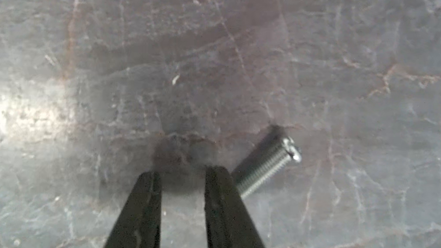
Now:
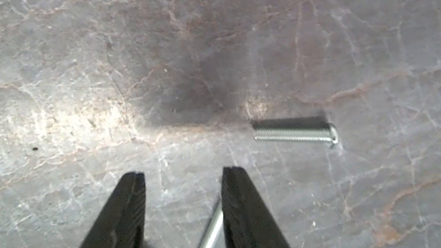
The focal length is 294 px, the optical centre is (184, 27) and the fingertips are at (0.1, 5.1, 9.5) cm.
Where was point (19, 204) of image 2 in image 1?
out of view
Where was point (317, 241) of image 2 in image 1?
out of view
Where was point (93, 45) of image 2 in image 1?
[84, 181]
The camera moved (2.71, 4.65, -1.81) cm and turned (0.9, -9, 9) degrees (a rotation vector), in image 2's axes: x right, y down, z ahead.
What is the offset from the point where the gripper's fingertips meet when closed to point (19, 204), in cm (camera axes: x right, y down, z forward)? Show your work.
Match in image 1: out of view, so can't triangulate
Estimated depth ≈ 13.5 cm
Right of the camera ≈ -7.6 cm
Down from the camera ≈ 7.6 cm
Offset = (right, down, depth) - fingertips = (-7.6, 7.6, 13.5) - (0.1, 5.1, 9.5) = (-7.7, 2.5, 4.0) cm
Is that point where the fingertips would close? no
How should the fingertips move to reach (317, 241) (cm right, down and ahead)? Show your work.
Match in image 1: out of view, so can't triangulate
Estimated depth ≈ 13.8 cm
Right of the camera ≈ 6.3 cm
Down from the camera ≈ 9.4 cm
Offset = (right, down, depth) - fingertips = (6.3, 9.4, 13.8) - (0.1, 5.1, 9.5) = (6.2, 4.3, 4.3) cm
Is that point where the fingertips would close? no
